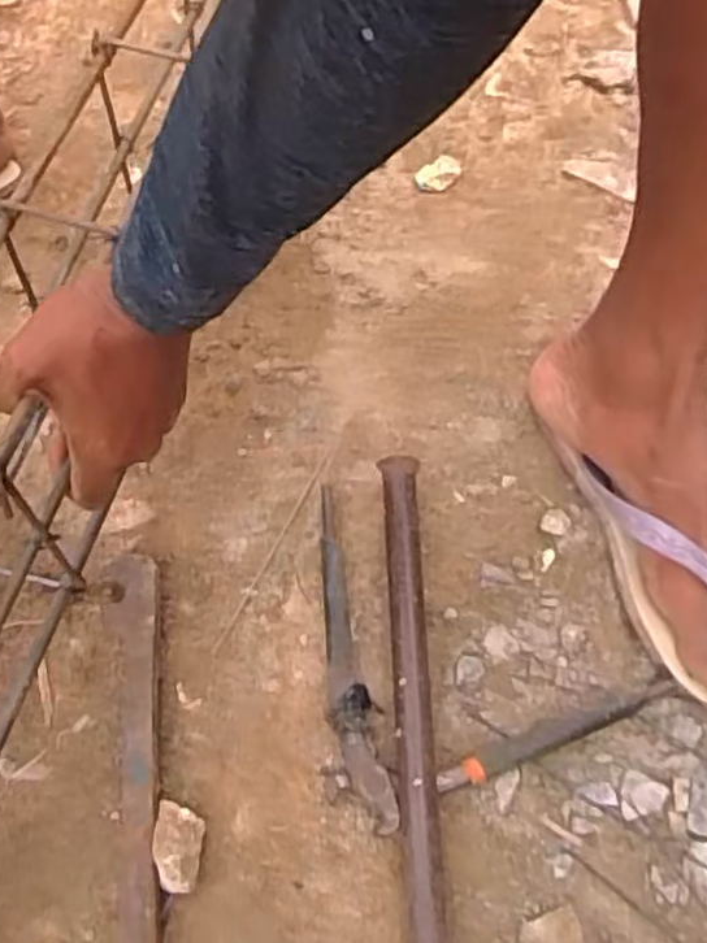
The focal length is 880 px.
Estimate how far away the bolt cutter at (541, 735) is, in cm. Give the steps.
Edges: (327, 686), (674, 688)
Real span across the view ≈ 22.0 cm
Span in the image = √((674 - 327)² + (688 - 686)²) = 347 px
Distance = focal length × real span / span in the image = 880 × 22.0 / 347 = 55.8 cm
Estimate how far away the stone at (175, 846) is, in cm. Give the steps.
Edges: (184, 806), (169, 894)
Real span across the view ≈ 5.0 cm
Span in the image = √((184 - 169)² + (894 - 806)²) = 89 px
Distance = focal length × real span / span in the image = 880 × 5.0 / 89 = 49.4 cm
